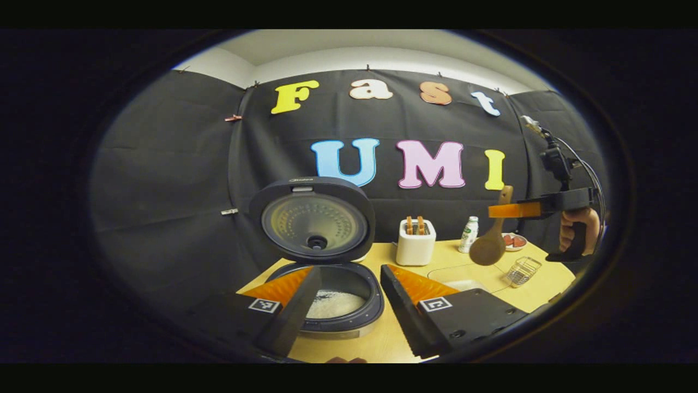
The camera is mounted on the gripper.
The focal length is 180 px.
- estimated depth of point (347, 201) (mm): 291
- depth gap point (209, 174) vs point (279, 296) (mm): 674
- point (317, 234) depth estimate (mm): 373
- greater camera distance (point (409, 237), point (467, 298)): point (409, 237)
- point (238, 257) z distance from camera (mm): 959
- distance from point (409, 237) to point (317, 234) (mm): 346
